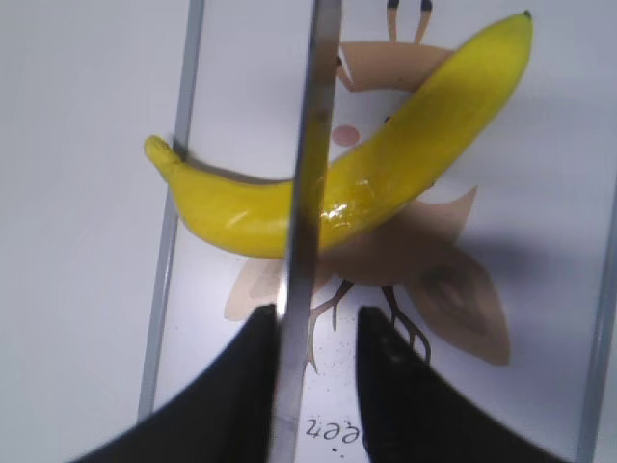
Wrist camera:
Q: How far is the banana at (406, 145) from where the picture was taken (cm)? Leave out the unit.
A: 20.1
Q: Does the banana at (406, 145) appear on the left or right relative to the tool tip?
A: right
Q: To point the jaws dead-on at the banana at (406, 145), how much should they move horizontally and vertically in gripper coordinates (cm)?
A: right by 3.8 and up by 3.2
